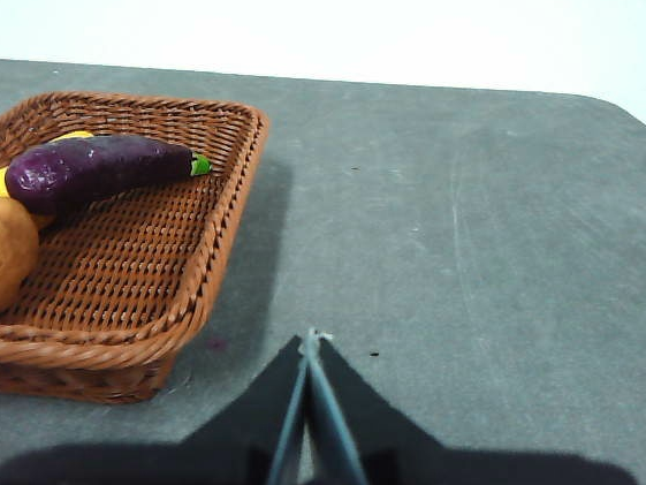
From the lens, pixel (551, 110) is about 0.647 m away.
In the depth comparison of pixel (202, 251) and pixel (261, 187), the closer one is pixel (202, 251).
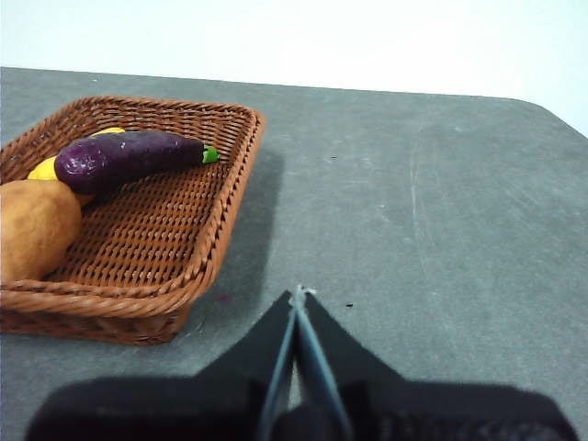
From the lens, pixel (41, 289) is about 0.198 m away.
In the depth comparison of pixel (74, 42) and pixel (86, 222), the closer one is pixel (86, 222).
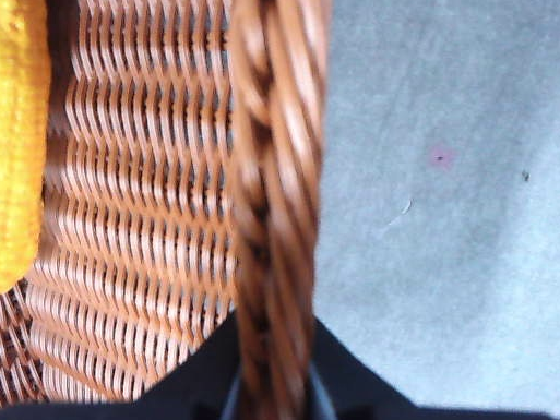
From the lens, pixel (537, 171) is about 0.219 m away.
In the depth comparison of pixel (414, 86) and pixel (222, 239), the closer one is pixel (222, 239).
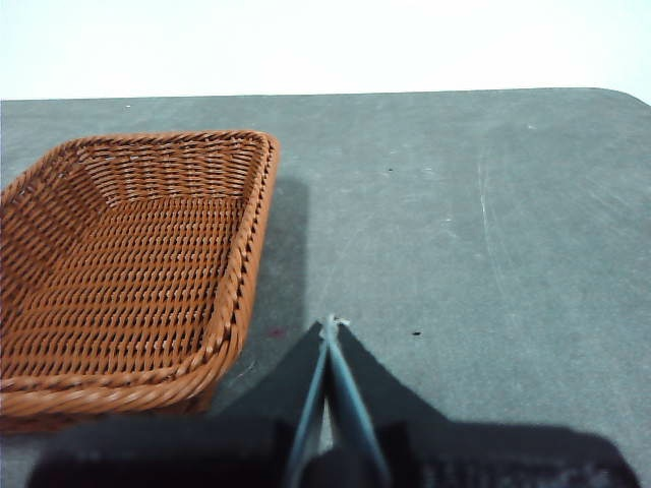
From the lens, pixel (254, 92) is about 0.687 m away.
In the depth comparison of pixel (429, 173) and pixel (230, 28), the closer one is pixel (429, 173).
